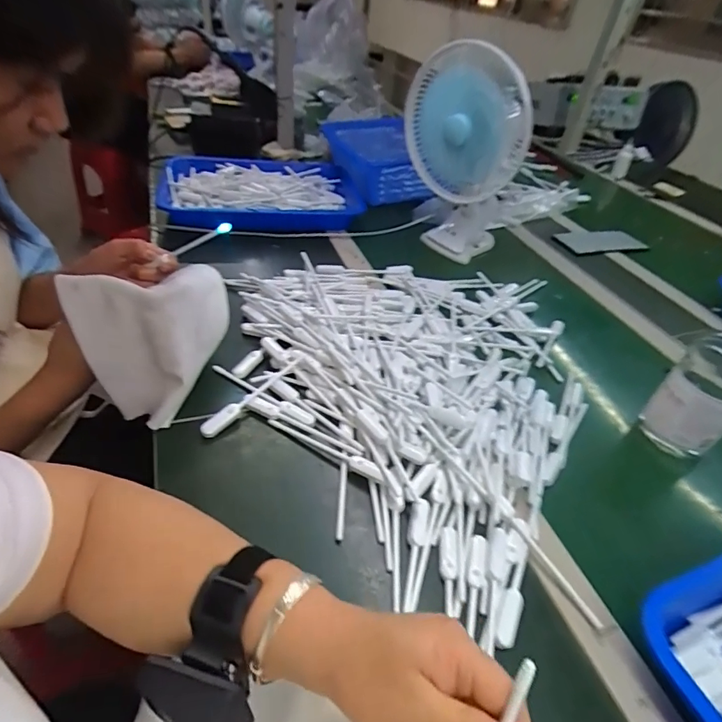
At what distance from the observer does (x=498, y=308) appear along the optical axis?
2.190 ft

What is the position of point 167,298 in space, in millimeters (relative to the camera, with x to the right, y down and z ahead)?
(-178, -57, 414)

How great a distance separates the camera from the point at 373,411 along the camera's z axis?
477 mm

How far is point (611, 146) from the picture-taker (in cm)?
150.3

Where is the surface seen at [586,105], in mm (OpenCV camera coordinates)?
(672, -759, 1341)

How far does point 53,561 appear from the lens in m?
0.304

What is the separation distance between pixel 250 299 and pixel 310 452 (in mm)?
246

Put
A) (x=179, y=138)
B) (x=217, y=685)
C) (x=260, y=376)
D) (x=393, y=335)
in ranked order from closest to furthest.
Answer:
(x=217, y=685) < (x=260, y=376) < (x=393, y=335) < (x=179, y=138)

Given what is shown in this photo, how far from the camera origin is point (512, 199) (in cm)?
106.1

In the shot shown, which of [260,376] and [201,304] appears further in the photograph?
[260,376]

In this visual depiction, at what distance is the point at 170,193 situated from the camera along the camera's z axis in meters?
0.855

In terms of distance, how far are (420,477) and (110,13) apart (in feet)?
2.088

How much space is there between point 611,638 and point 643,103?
1.783 meters

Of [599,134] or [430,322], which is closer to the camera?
[430,322]

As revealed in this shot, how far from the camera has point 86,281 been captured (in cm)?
40.3

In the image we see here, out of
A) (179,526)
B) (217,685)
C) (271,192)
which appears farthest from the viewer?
(271,192)

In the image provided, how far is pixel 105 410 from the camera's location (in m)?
0.664

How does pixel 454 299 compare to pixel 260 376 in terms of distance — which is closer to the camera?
pixel 260 376

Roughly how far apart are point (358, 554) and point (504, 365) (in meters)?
0.310

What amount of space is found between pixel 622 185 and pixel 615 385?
0.843m

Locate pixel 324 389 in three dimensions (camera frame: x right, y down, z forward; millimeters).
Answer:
(-42, 32, 512)

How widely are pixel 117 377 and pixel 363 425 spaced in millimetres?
247

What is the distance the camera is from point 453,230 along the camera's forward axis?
842mm
